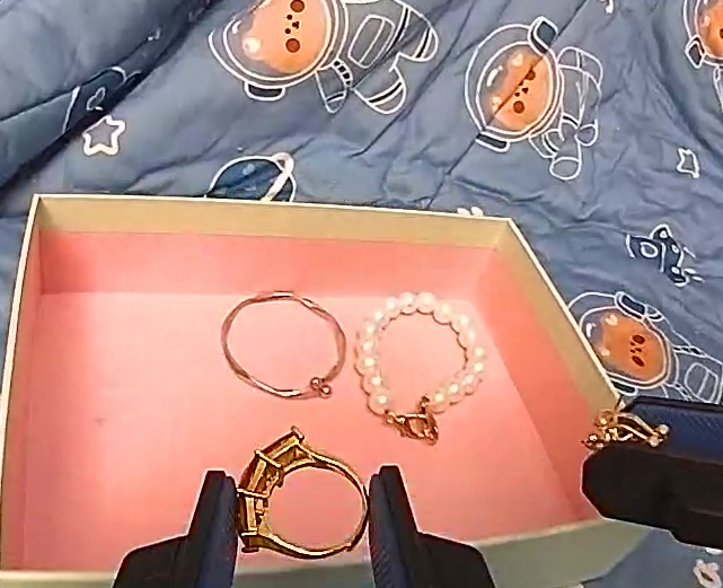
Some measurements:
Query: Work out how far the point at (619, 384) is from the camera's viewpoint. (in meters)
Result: About 0.305 m from the camera.
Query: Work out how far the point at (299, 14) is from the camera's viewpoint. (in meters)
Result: About 0.313 m from the camera.
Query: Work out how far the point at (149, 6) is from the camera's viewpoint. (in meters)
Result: About 0.284 m from the camera.
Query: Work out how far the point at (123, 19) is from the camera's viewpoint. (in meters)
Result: About 0.277 m from the camera.
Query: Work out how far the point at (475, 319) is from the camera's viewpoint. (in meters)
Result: About 0.316 m from the camera.
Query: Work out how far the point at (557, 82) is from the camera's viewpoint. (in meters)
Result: About 0.386 m from the camera.
